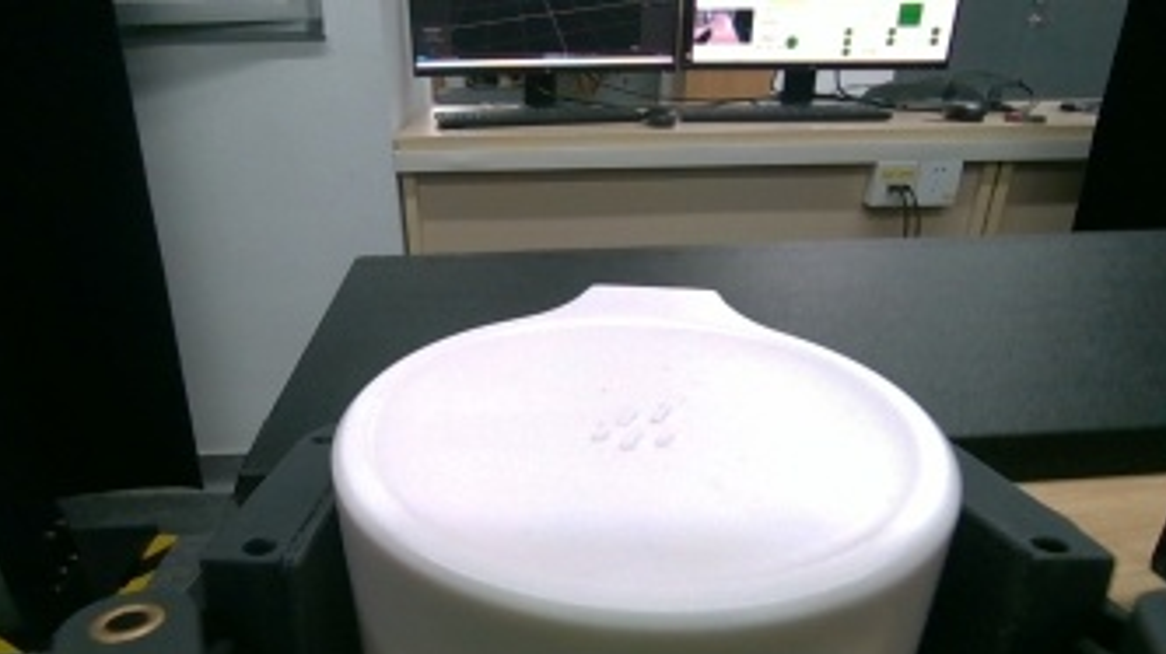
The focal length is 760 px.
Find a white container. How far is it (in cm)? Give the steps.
Pixel: (649, 491)
Edges: (348, 563), (940, 563)
Size in pixels = 940 - 348 = 592 px
True size: about 5.3 cm
Depth = focal length * true size / size in pixels = 760 * 5.3 / 592 = 6.8 cm
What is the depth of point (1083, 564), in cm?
6.9
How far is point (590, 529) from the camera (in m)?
0.065
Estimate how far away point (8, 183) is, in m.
1.168
